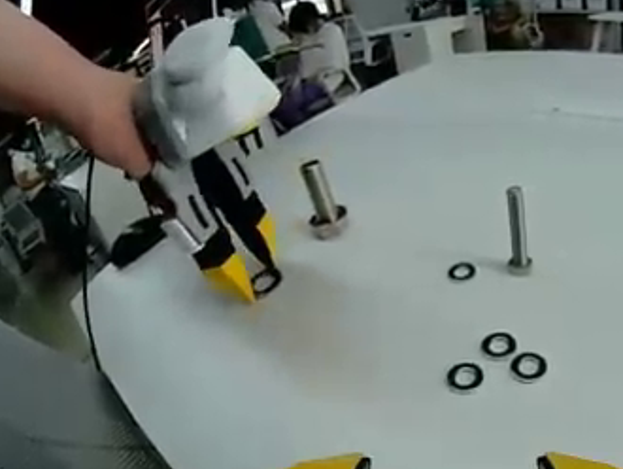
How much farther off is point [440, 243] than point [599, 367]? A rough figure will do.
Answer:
Approximately 14 cm
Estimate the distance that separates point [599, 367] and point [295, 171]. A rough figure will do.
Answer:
Approximately 47 cm
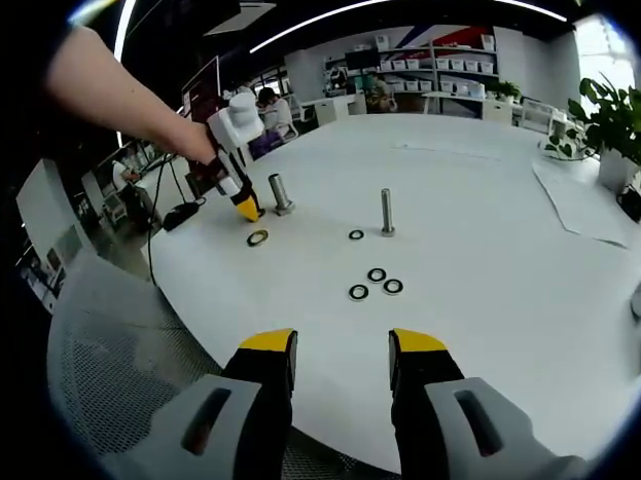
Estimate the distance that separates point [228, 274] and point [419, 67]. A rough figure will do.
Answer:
Approximately 559 cm
